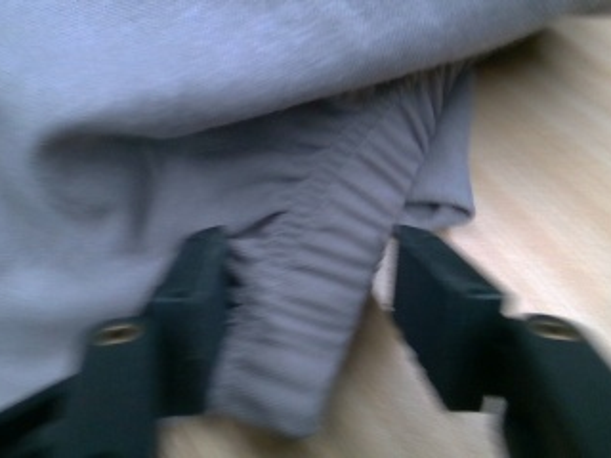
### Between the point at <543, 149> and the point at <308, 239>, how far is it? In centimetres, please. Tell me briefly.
The distance of the point at <308, 239> from the point at <543, 149> is about 10 cm.

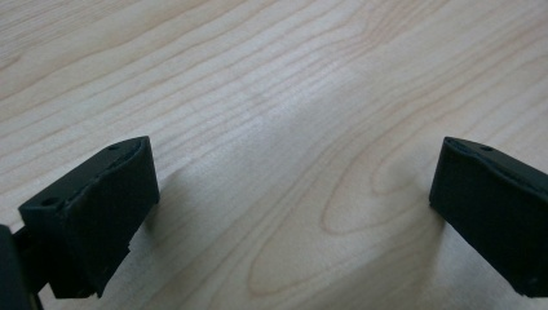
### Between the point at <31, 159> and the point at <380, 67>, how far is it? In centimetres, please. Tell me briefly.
The distance of the point at <380, 67> from the point at <31, 159> is about 14 cm.

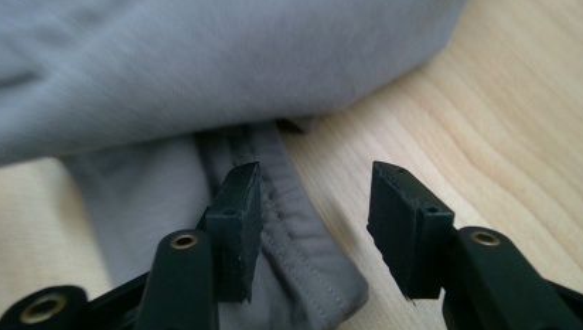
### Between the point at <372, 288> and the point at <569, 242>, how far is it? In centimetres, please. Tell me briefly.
The distance of the point at <569, 242> from the point at <372, 288> is about 9 cm.

